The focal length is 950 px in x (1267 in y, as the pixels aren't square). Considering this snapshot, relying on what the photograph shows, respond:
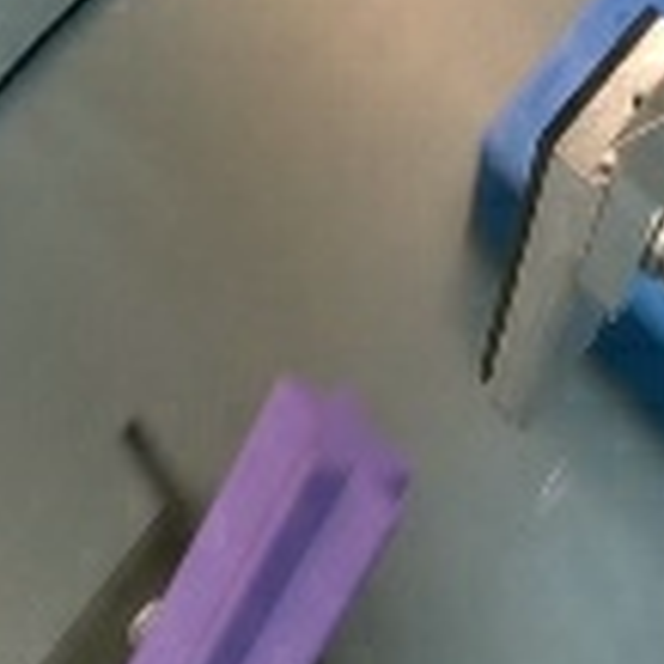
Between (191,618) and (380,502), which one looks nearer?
(380,502)

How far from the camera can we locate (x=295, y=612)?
10.06 inches

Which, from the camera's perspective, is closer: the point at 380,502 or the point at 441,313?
the point at 380,502

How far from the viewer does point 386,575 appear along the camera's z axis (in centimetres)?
35.5

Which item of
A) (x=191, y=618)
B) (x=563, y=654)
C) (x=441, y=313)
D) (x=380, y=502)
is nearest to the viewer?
(x=380, y=502)

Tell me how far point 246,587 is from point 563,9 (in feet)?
0.874

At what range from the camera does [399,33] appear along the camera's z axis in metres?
0.425

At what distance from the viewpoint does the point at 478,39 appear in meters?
0.422

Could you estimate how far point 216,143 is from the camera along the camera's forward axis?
412 millimetres

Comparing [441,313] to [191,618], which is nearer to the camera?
[191,618]

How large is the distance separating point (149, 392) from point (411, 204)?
12.3 centimetres

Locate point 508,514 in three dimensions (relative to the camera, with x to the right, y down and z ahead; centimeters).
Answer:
(6.5, 5.1, 36.1)

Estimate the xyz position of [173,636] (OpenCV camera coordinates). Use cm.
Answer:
(-4.6, 6.6, 27.5)

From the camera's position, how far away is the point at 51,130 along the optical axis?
41.7 centimetres

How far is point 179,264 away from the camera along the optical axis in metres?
0.395

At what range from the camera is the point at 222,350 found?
38.3cm

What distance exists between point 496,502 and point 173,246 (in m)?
0.152

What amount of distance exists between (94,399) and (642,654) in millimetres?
218

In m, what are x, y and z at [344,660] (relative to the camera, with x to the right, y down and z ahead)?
(0.004, 0.089, 0.347)

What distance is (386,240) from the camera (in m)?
0.395

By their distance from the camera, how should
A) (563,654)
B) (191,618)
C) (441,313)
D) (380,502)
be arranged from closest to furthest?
(380,502), (191,618), (563,654), (441,313)

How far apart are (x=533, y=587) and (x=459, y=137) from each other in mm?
144
